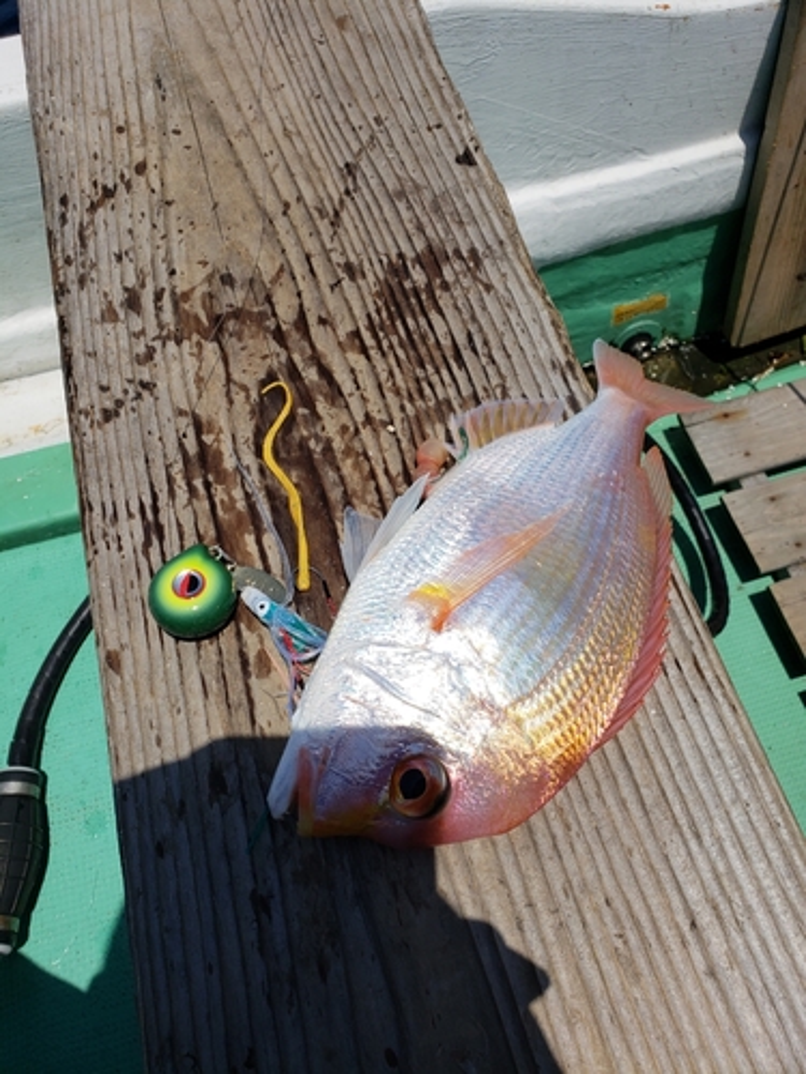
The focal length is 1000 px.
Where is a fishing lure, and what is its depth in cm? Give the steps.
Position in the image: (289, 486)
Opposite edges: (269, 385), (306, 589)
Span in the image = √((306 − 269)² + (589 − 385)²) = 207 px
Real span ≈ 9.5 cm
Depth = focal length × real span / span in the image = 1000 × 9.5 / 207 = 45.9 cm
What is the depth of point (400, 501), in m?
0.451
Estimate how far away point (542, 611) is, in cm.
42.2
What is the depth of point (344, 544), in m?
0.444
